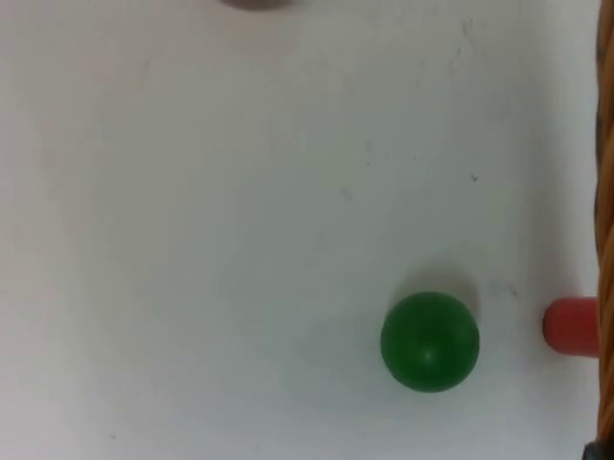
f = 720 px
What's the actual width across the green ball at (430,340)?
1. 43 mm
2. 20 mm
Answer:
1
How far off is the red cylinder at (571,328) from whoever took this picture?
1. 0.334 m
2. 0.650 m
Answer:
1
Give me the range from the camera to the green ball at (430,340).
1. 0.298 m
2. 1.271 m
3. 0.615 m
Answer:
1
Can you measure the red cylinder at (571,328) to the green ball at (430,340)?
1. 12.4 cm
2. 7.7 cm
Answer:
2
